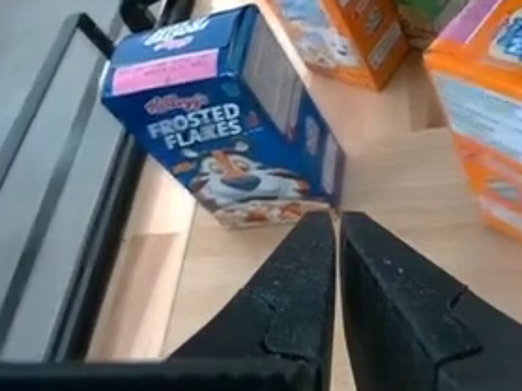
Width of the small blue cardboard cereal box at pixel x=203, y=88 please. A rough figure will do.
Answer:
8cm
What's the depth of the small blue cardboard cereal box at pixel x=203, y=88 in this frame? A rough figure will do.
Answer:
25cm
